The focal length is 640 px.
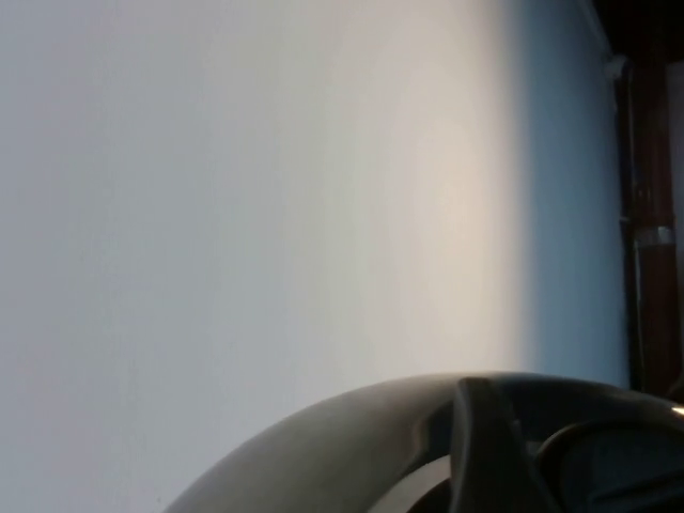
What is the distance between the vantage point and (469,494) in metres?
0.077

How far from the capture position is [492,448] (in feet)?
0.284

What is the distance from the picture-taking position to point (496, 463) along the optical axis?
3.27 inches

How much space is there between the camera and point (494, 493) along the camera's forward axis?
0.252 feet
